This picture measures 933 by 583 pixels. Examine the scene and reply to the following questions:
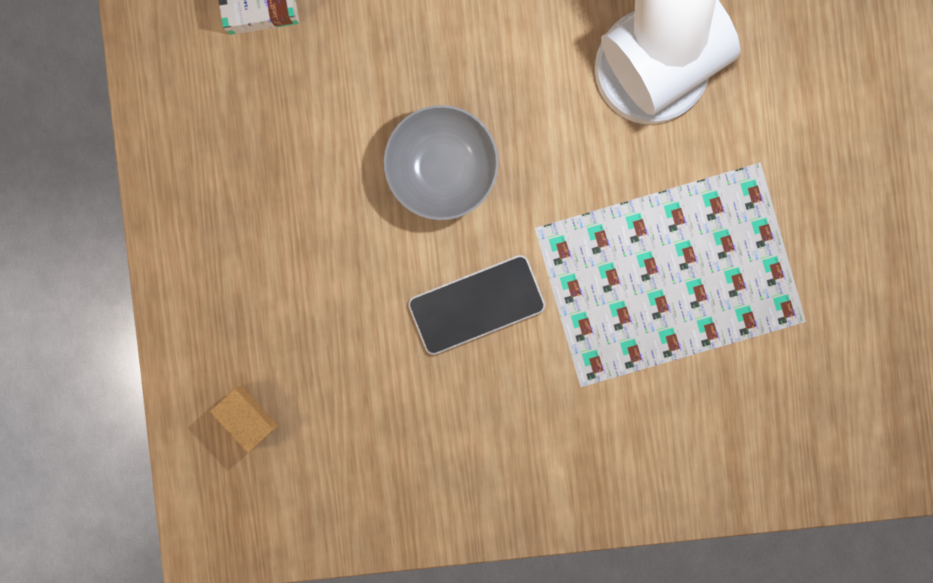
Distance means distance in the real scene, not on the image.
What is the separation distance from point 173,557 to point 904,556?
5.383 feet

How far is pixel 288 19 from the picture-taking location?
127.6cm

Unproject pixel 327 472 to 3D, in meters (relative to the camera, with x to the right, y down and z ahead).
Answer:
(-0.176, 0.230, 1.318)

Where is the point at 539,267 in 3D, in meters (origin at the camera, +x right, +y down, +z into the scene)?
(0.093, -0.031, 1.313)

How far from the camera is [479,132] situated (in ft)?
4.188

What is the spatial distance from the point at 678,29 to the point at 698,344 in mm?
436

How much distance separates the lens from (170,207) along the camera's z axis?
131.2 centimetres

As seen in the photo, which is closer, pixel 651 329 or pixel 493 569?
pixel 651 329

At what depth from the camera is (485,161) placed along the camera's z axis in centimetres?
128.8

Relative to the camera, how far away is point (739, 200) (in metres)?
1.310

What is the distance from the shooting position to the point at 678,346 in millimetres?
1314

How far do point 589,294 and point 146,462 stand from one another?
1.321 m

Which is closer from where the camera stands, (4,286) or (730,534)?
(730,534)

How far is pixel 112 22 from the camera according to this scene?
130.7 cm

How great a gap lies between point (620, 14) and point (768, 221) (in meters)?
0.320

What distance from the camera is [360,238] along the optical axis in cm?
131.2
